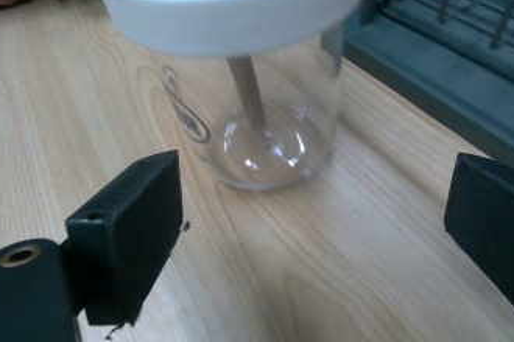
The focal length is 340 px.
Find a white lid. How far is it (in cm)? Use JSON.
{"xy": [192, 11], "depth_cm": 8.1}
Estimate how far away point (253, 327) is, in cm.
12.7
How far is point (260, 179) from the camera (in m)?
0.148
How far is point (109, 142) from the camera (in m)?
0.192
